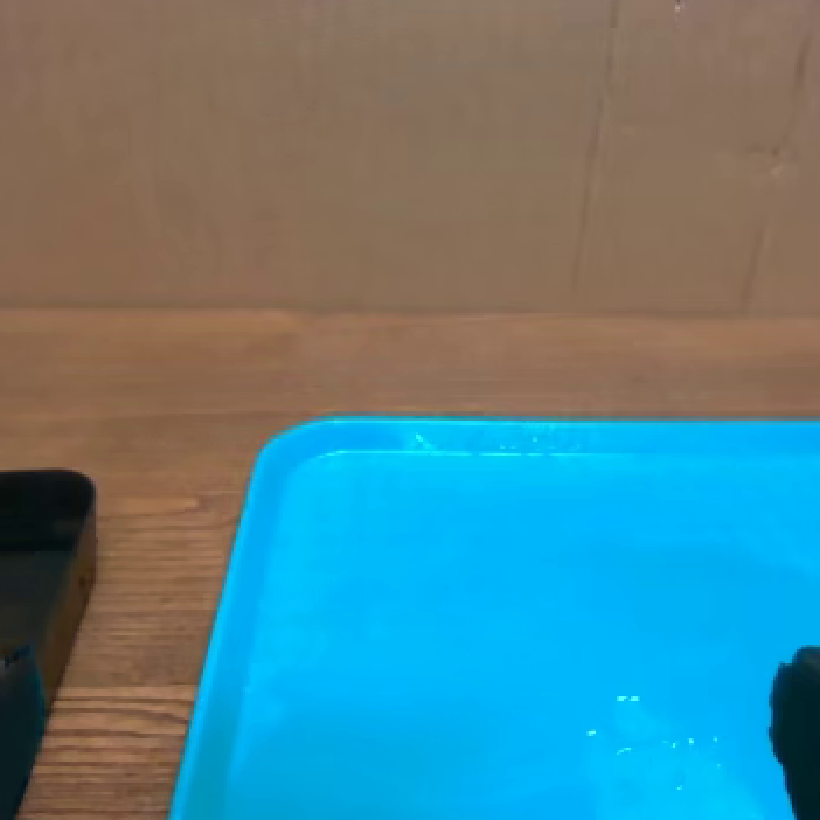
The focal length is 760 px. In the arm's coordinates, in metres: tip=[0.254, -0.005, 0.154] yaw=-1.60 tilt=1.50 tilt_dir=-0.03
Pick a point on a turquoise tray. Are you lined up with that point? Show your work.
Turquoise tray: at (526, 596)
Going straight down, the gripper lands: below the picture
Error right in the picture ≈ 0.057 m
Error up in the picture ≈ 0.183 m
Picture right, in the arm's axes = (cos(yaw), sin(yaw)) = (cos(-1.60), sin(-1.60)) = (-0.029, -1.000)
Picture up, in the arm's axes = (-sin(yaw), cos(yaw)) = (1.000, -0.029)
Move = error right × picture right + error up × picture up = 0.057 × (-0.029, -1.000) + 0.183 × (1.000, -0.029) = (0.181, -0.062) m
Goal = tip + move = (0.254, -0.005) + (0.181, -0.062) = (0.435, -0.067) m
Distance to move = √(0.181² + (-0.062)²) = 0.191 m
Lined up (within 0.02 m)? 0.191 ≥ 0.02, so no
